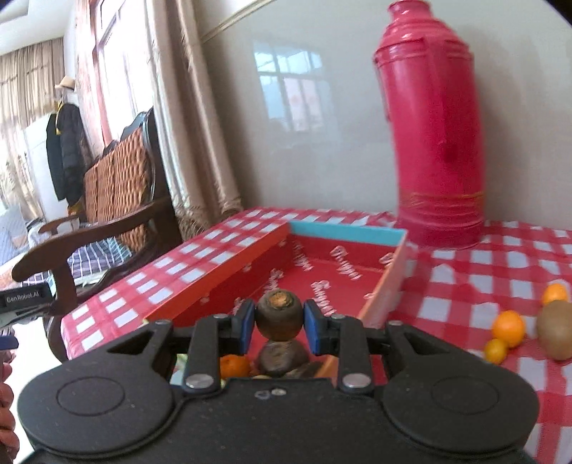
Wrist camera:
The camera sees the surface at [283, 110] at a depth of 59 centimetres.
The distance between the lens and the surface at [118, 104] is 137 centimetres.
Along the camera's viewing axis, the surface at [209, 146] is 68 centimetres out.
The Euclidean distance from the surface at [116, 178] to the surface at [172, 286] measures 99 centimetres.
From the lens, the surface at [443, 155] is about 28 centimetres away.
